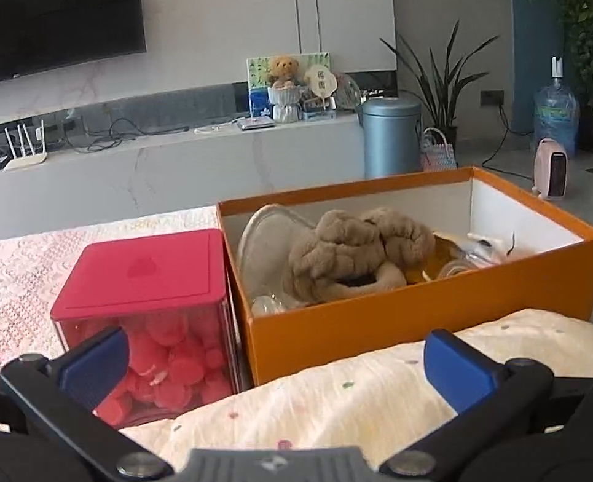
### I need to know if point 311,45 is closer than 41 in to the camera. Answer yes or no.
No.

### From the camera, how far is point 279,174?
I'd estimate 195.5 cm.

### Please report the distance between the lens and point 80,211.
That's 179.4 cm.

